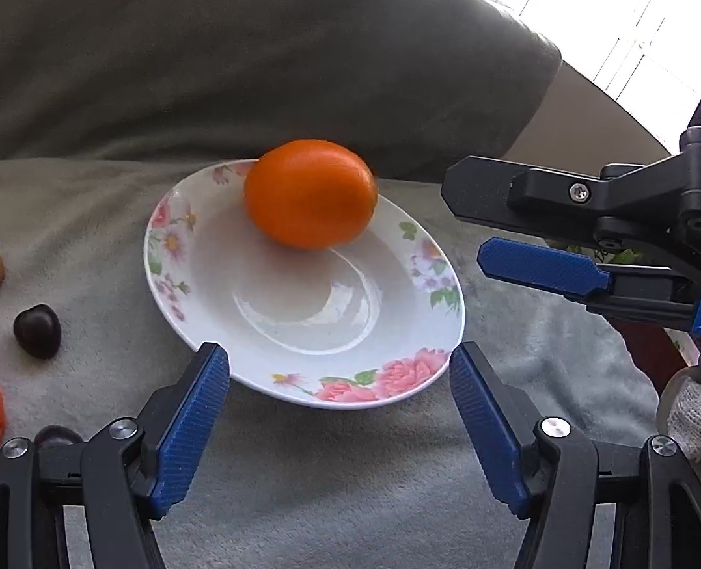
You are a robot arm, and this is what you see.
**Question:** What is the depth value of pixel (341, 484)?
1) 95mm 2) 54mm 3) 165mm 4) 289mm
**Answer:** 3) 165mm

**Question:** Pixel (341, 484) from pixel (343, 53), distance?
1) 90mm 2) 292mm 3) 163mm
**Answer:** 2) 292mm

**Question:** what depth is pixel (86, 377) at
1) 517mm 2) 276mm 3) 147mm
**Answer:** 3) 147mm

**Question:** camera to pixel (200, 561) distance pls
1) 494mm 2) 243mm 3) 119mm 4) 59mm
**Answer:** 3) 119mm

